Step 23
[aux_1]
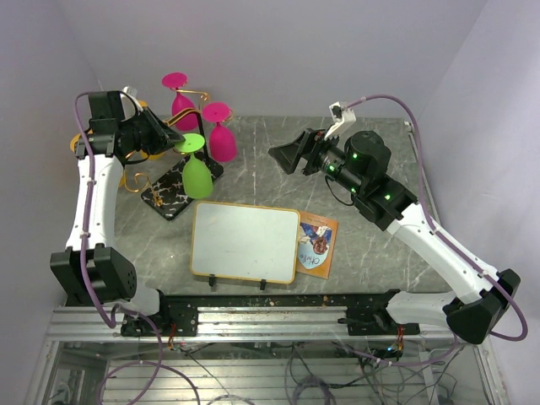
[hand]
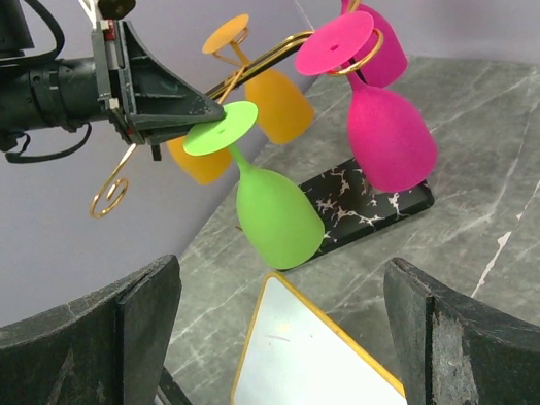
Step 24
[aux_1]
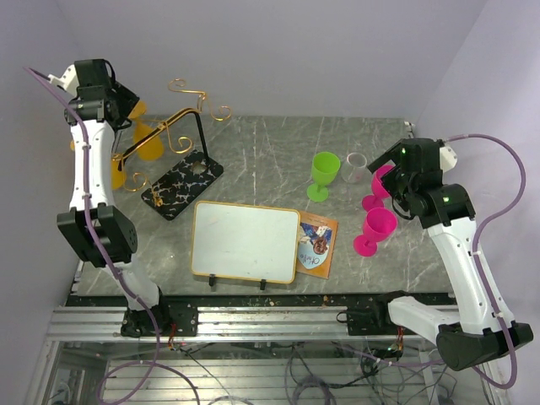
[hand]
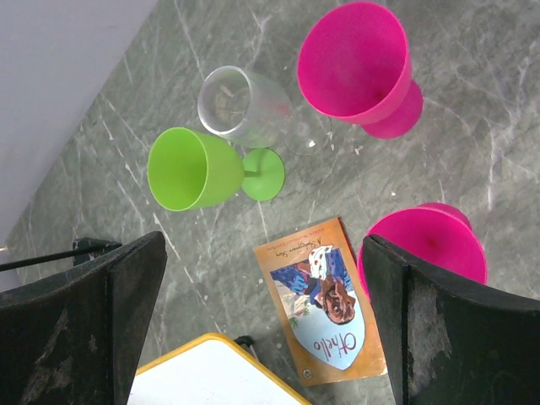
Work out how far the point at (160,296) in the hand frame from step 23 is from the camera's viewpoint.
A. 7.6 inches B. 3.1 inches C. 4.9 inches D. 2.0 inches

C

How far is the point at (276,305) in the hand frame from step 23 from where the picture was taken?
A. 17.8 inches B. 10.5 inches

A

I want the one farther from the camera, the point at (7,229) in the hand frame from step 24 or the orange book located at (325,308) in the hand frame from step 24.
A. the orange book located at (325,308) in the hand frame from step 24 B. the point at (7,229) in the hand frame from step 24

B

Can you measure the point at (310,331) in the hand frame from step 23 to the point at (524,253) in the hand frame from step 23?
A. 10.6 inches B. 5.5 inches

A

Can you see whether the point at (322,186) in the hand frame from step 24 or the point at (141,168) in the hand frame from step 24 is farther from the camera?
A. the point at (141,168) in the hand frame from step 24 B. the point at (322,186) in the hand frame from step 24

A

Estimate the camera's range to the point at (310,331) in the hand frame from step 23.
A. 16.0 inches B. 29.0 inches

A

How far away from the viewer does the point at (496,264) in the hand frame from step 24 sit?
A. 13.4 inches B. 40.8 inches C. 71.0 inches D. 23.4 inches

A

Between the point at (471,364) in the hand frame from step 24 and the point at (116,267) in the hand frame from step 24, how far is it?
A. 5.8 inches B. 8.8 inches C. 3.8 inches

C

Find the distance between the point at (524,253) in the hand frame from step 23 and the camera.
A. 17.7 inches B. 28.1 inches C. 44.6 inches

A

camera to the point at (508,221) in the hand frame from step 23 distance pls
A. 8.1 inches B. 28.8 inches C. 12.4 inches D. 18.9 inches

D

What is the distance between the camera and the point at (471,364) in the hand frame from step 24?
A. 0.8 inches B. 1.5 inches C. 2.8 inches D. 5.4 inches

C

